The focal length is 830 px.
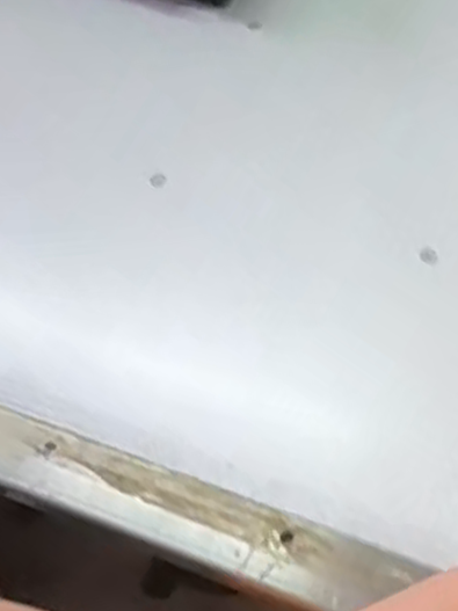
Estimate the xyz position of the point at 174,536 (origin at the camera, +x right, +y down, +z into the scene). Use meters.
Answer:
(-0.036, 0.154, 0.572)

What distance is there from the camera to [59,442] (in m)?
0.61

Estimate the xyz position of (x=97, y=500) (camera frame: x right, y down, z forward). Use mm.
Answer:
(-88, 132, 581)

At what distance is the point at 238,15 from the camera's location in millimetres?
843

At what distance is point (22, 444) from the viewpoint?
0.61 m

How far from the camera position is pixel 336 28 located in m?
0.82

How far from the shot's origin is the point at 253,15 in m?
0.84

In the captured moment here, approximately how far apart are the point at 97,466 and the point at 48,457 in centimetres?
3.6

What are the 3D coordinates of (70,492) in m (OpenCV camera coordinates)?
(-0.108, 0.127, 0.587)

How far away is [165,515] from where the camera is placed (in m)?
0.58

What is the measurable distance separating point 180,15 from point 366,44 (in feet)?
0.62

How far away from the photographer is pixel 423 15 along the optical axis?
82.7 cm

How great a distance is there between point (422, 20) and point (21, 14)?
40.0 centimetres

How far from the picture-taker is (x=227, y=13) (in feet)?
2.76

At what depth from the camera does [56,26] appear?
2.659 feet
